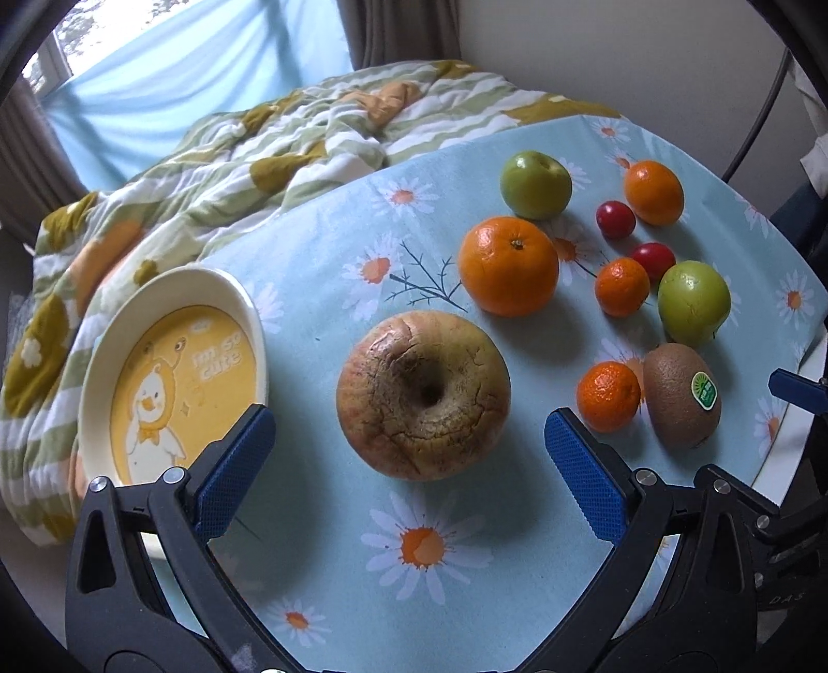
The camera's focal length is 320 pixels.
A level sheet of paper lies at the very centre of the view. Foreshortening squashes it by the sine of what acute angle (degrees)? 63
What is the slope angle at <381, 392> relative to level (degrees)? 14
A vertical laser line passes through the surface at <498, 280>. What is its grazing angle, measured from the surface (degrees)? 37
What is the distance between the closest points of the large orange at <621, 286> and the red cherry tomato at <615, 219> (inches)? 1.8
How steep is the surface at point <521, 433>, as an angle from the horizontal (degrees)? 0
